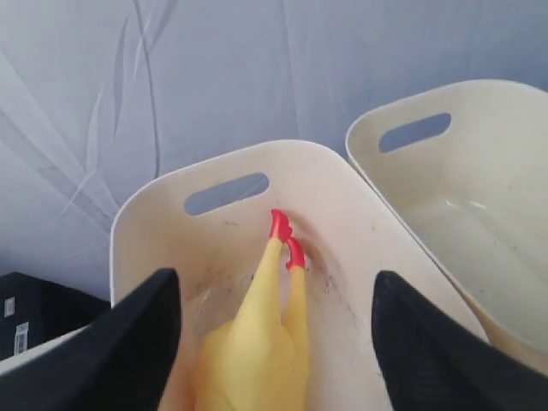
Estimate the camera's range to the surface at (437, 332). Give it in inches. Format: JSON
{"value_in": 3.3}
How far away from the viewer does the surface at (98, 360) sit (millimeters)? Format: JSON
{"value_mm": 72}
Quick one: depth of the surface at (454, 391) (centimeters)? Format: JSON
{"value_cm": 7.0}
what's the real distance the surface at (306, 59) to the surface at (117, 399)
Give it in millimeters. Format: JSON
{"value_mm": 443}
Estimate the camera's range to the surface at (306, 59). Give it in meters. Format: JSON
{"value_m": 0.475}
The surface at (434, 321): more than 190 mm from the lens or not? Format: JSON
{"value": false}
